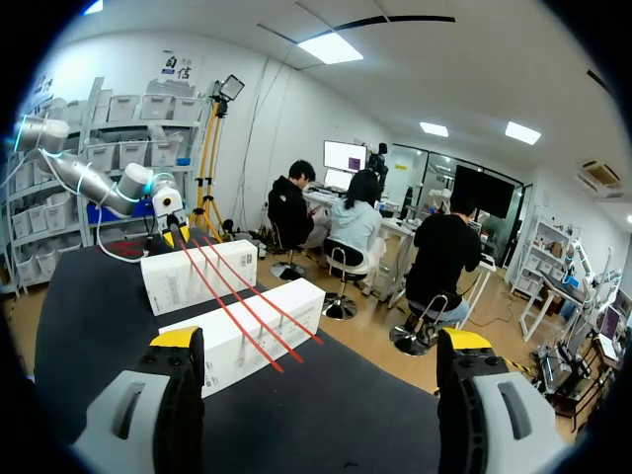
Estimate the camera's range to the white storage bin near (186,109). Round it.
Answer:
127 cm
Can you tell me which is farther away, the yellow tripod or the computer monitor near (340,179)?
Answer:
The computer monitor
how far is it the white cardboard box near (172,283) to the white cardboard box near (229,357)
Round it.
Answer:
22 cm
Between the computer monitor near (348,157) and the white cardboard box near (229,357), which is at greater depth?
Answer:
The computer monitor
